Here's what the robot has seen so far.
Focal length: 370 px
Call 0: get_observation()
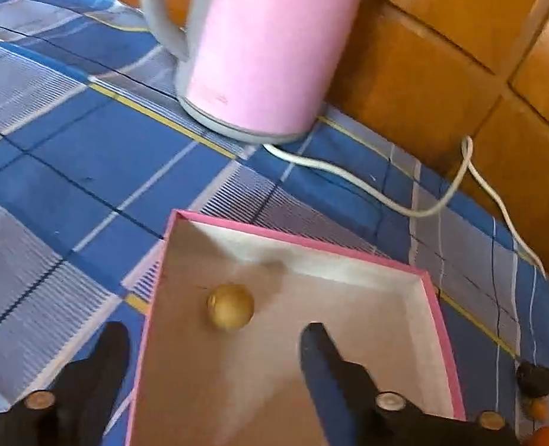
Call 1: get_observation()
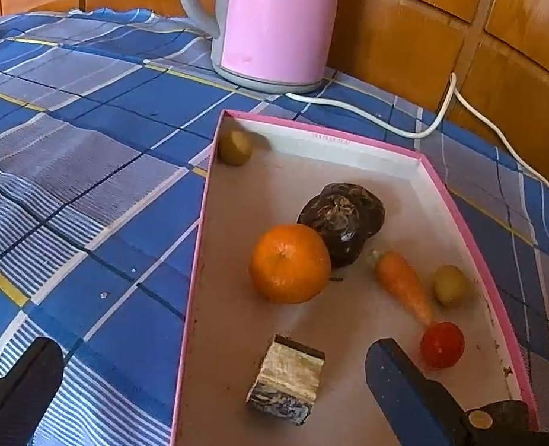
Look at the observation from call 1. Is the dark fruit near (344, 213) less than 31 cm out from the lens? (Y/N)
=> Y.
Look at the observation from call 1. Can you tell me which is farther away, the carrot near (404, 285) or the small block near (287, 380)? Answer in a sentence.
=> Of the two, the carrot near (404, 285) and the small block near (287, 380), the farther is the carrot.
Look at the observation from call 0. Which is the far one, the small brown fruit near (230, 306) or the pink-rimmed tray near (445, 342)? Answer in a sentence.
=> Looking at the small brown fruit near (230, 306) and the pink-rimmed tray near (445, 342), the one further back is the pink-rimmed tray.
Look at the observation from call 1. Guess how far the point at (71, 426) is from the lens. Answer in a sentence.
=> Relative to the camera, the point at (71, 426) sits at a depth of 12.7 cm.
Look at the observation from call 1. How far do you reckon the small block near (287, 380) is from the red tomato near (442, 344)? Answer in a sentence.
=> Measured in 3D, the distance from the small block near (287, 380) to the red tomato near (442, 344) is 9.6 cm.
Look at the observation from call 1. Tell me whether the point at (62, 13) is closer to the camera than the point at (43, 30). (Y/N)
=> N.
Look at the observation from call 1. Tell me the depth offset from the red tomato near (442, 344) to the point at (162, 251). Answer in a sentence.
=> The depth of the point at (162, 251) exceeds that of the red tomato near (442, 344) by 2.7 cm.
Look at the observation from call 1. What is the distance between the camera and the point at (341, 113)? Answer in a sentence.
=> The point at (341, 113) is at a depth of 40.6 cm.
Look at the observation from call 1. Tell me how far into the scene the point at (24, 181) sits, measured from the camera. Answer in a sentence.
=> The z-distance from the camera to the point at (24, 181) is 21.4 cm.
